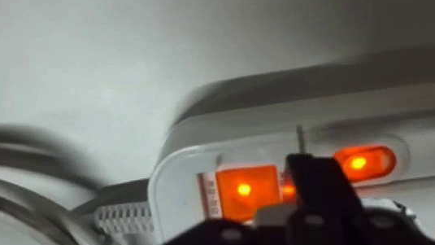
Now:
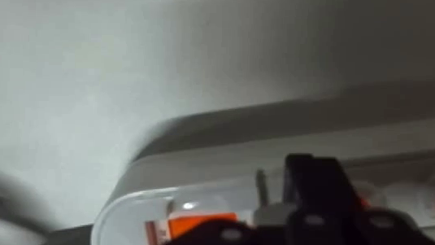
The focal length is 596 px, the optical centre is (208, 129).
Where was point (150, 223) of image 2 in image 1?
[200, 175]
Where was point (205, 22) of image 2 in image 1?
out of view
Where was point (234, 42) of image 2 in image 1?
[271, 12]
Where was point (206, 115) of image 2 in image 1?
[245, 79]
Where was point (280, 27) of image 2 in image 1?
out of view
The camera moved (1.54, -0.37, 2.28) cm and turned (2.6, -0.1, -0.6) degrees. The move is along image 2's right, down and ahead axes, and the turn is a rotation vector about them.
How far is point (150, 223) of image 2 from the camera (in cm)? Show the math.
In image 1: (200, 175)
Lens distortion: small
Without the rotation = (200, 175) rotated by (-2.6, 0.1, 0.6) degrees = (200, 202)
Shift in x = 200 − 150 = 50 px
Pixels from centre = 200 − 208 = -8 px
Depth = (focal length × move right − pixels from centre × move ahead) ÷ shift = (596 × 1.54 − (-8) × 2.28) ÷ 50 = (917.84 − (-18.24)) ÷ 50 = 936.08 ÷ 50 = 18.7 cm
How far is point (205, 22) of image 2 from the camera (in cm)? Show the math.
In image 1: out of view, so can't triangulate
Depth by eye ≈ 20.3 cm
